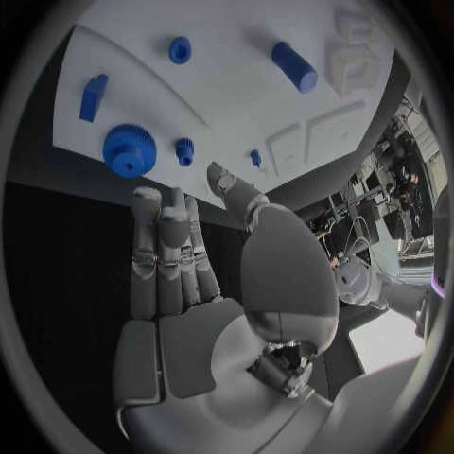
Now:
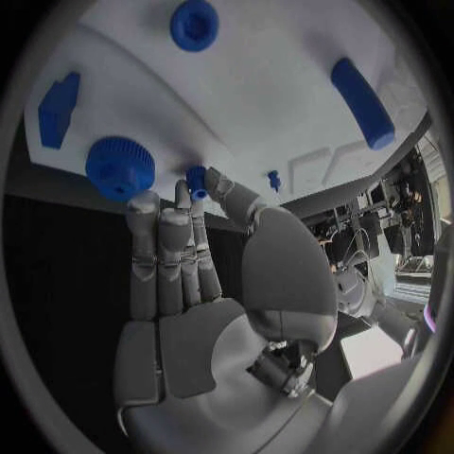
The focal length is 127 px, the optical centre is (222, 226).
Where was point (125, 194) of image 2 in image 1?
[133, 170]
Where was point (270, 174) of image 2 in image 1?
[251, 153]
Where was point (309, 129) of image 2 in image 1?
[276, 106]
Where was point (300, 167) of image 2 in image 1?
[277, 144]
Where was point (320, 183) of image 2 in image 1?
[302, 161]
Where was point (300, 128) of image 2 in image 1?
[267, 107]
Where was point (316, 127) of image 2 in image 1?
[281, 104]
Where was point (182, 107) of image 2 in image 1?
[177, 100]
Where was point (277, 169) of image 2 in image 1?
[257, 148]
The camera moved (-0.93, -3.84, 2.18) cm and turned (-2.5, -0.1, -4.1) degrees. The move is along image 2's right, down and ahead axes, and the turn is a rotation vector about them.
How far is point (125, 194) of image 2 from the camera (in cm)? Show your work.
In image 1: (133, 170)
Lens distortion: too large to triangulate
Depth by eye ≈ 9.0 cm
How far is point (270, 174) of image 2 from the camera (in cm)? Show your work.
In image 1: (251, 153)
Lens distortion: too large to triangulate
Depth by eye ≈ 15.1 cm
